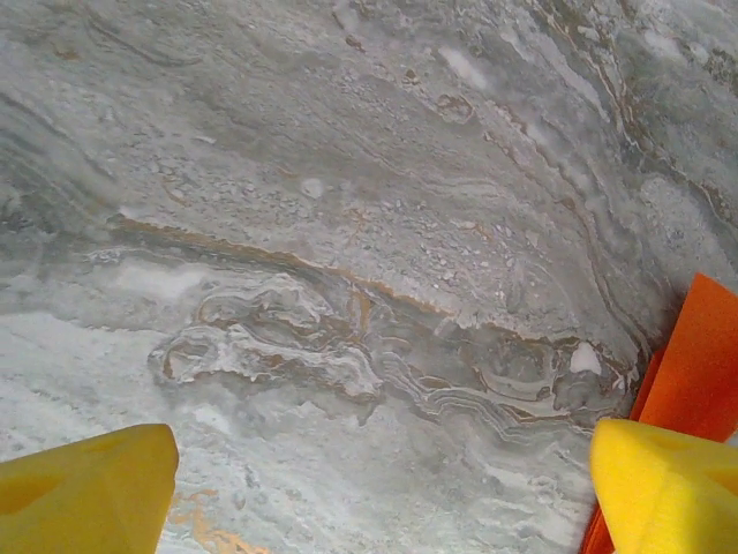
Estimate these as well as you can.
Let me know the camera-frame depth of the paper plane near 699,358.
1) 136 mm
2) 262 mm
2) 262 mm
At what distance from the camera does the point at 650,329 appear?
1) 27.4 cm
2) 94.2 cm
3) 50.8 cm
1) 27.4 cm
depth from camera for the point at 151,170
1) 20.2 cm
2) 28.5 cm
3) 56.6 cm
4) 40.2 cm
1) 20.2 cm
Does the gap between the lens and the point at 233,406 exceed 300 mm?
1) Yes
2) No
2) No
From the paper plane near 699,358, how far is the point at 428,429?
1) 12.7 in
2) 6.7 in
2) 6.7 in
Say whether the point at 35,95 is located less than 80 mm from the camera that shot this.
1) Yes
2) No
2) No
